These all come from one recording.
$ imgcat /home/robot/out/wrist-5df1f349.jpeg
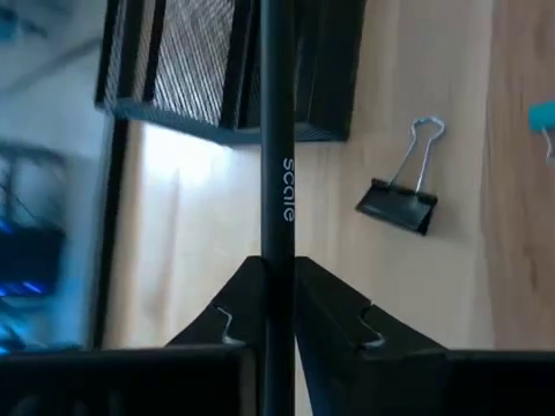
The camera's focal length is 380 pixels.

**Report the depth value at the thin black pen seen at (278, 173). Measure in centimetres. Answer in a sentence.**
The thin black pen seen at (278, 173) has a depth from the camera of 9.5 centimetres.

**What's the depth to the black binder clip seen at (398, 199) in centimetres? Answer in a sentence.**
In camera coordinates, the black binder clip seen at (398, 199) has a depth of 19.8 centimetres.

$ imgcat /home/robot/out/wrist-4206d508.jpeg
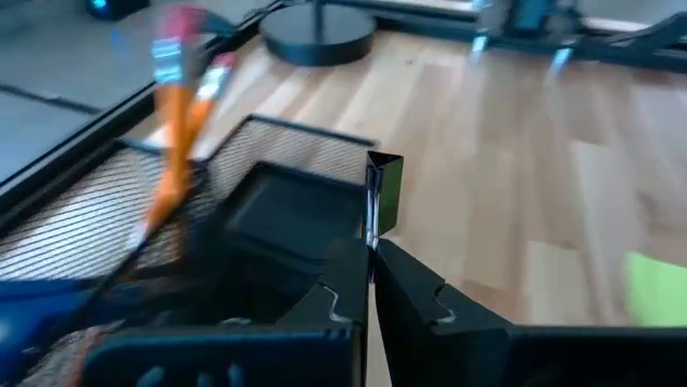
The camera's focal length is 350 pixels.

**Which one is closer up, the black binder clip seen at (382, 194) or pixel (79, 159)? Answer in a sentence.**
Of pixel (79, 159) and the black binder clip seen at (382, 194), the one nearer the lens is the black binder clip seen at (382, 194).

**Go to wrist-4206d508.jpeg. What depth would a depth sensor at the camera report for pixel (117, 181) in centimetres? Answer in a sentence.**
Relative to the camera, pixel (117, 181) sits at a depth of 30.2 centimetres.

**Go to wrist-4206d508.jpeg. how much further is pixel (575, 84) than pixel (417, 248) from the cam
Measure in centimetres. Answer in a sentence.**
Subtracting the depth of pixel (417, 248) from that of pixel (575, 84) gives 17.7 centimetres.

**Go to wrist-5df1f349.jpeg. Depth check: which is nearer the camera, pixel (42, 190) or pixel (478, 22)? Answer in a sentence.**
Comparing pixel (42, 190) with pixel (478, 22), the nearer to the camera is pixel (478, 22).

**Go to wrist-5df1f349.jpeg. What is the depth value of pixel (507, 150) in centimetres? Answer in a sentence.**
The camera sees pixel (507, 150) at a depth of 17.3 centimetres.

